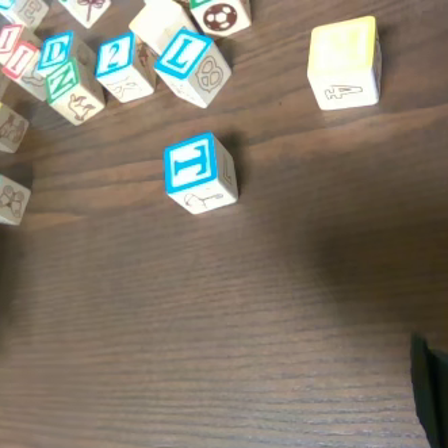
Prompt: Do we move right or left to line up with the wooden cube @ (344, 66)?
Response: right

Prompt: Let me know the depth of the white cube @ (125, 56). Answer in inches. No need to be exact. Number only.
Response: 11

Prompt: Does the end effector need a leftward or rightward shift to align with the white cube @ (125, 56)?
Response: left

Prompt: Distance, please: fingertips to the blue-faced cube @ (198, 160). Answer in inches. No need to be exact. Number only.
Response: 6

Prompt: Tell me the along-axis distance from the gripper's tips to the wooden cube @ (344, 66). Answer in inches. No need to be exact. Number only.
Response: 6

